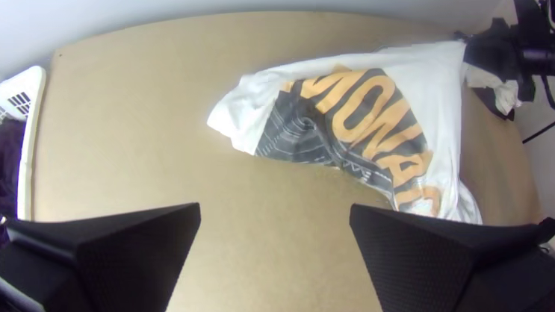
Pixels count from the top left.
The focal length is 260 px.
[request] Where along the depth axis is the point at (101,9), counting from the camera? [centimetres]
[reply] ~43.6 centimetres
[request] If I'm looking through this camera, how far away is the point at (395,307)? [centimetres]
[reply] ~7.1 centimetres
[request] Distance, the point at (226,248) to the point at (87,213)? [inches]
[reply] ~8.3 inches
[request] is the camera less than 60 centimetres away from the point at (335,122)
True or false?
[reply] true
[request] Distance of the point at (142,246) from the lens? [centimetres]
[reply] ~6.4 centimetres
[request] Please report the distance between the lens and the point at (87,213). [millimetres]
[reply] ~292 millimetres
